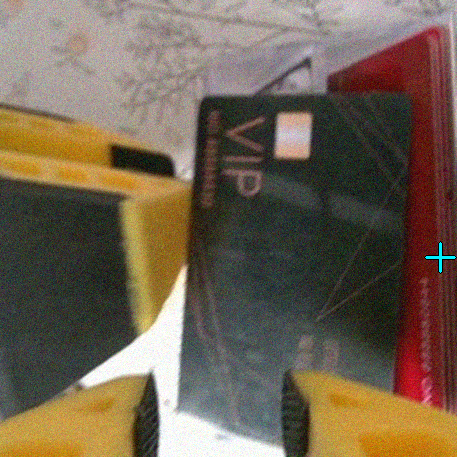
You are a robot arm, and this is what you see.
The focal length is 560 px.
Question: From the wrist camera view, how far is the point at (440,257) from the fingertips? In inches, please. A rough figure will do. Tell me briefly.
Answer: That's about 2 inches.

